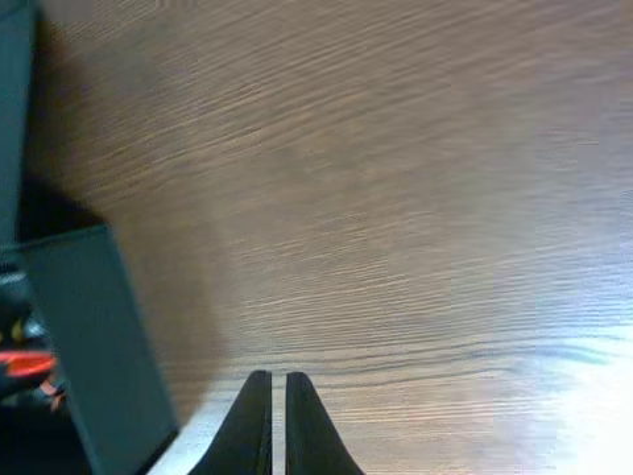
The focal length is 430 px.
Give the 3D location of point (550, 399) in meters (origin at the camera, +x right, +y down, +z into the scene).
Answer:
(0.137, 0.095, 0.264)

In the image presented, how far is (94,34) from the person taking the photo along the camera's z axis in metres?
0.280

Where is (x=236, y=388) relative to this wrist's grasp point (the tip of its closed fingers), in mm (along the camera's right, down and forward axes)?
(-52, 80, 225)

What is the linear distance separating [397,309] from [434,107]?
0.400 ft

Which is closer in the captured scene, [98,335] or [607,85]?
[607,85]

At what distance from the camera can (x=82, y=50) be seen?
0.933 feet

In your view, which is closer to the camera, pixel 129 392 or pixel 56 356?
pixel 56 356

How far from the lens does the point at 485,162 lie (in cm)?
24.2

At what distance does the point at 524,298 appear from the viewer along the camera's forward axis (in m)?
0.254

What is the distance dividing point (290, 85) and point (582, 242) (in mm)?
184

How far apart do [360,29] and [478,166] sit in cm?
10.0

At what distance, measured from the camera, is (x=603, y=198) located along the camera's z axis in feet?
0.764

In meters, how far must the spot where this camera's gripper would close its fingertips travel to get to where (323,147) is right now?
0.189

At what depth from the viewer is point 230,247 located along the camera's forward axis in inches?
11.51

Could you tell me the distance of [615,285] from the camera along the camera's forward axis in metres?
0.241

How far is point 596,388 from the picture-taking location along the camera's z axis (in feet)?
0.841

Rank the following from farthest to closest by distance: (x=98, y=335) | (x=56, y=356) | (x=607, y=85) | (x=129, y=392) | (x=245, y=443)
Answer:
1. (x=129, y=392)
2. (x=98, y=335)
3. (x=56, y=356)
4. (x=607, y=85)
5. (x=245, y=443)

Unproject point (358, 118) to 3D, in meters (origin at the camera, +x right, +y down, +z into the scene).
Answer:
(0.024, -0.069, 0.252)

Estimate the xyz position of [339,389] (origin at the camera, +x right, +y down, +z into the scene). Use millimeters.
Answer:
(15, 105, 297)

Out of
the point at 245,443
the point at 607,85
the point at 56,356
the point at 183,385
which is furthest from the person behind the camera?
the point at 183,385

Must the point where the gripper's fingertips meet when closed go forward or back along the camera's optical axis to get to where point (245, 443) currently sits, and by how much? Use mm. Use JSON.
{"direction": "back", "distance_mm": 32}

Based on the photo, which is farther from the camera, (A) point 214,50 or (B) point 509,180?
(A) point 214,50

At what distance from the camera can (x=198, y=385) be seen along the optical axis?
0.328 m

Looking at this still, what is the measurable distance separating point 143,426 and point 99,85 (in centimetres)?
25.1

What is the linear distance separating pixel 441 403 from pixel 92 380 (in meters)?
0.227

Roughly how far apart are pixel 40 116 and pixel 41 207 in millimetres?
72

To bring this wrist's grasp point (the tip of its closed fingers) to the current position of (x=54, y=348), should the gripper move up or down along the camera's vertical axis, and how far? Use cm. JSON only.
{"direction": "down", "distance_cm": 3.3}
